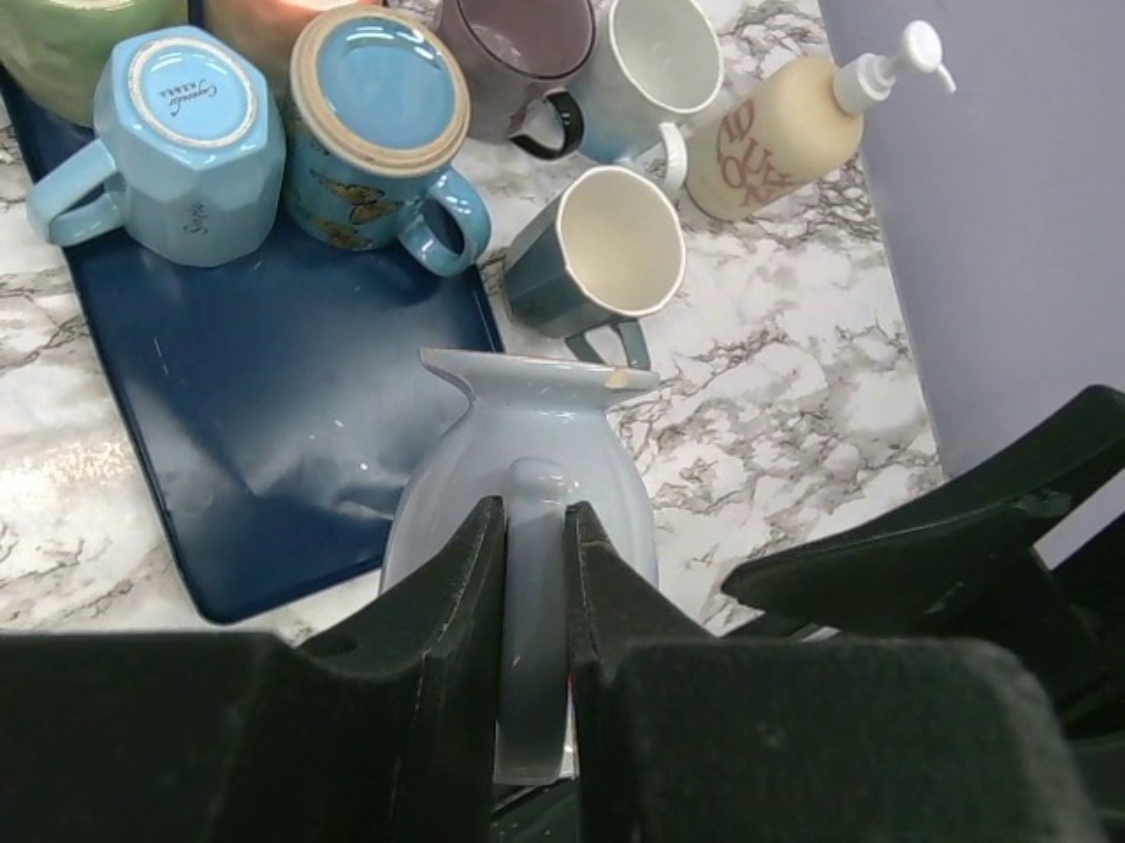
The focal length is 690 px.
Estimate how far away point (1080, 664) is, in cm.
18.2
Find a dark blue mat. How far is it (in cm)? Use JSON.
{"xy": [264, 404], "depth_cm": 38.7}
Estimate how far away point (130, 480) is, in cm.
35.6
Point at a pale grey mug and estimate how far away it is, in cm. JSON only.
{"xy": [528, 441], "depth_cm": 16.9}
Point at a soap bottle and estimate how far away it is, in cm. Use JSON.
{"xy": [772, 141], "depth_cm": 45.8}
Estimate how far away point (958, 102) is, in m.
0.604
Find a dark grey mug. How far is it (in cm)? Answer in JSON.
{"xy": [591, 264], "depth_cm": 40.3}
